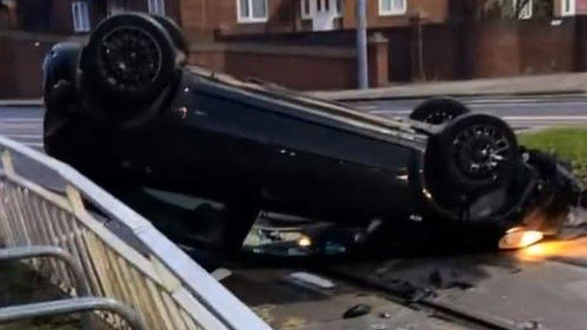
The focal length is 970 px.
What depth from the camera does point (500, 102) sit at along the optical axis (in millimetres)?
25500

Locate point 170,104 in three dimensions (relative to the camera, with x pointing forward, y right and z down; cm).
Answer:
(769, -98, -48)

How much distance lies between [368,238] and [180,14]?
36.2m

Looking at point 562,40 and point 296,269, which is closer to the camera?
point 296,269

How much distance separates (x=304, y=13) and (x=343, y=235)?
3924cm

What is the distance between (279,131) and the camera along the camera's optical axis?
7907mm

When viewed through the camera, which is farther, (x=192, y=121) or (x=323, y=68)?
(x=323, y=68)

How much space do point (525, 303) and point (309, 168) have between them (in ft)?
6.66

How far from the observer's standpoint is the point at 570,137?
576 inches

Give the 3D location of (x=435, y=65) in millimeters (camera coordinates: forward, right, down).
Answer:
(38913, 5714, -4023)

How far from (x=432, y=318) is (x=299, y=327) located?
96 cm

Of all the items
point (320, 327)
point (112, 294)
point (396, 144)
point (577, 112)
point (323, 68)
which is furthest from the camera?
point (323, 68)

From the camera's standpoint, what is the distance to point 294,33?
129 feet

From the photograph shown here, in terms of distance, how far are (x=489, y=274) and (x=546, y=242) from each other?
1.21m

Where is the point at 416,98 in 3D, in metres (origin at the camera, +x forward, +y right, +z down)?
(29.73, 3.81, -2.05)

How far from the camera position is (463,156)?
7.95 metres

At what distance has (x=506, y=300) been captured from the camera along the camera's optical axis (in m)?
7.26

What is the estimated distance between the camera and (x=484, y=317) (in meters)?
6.81

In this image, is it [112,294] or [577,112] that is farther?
[577,112]

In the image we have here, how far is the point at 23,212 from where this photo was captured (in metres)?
5.92

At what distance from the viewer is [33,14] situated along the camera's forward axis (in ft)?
176

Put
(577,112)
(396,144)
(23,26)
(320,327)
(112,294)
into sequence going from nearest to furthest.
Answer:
(112,294) → (320,327) → (396,144) → (577,112) → (23,26)

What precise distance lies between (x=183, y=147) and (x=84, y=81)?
930 millimetres
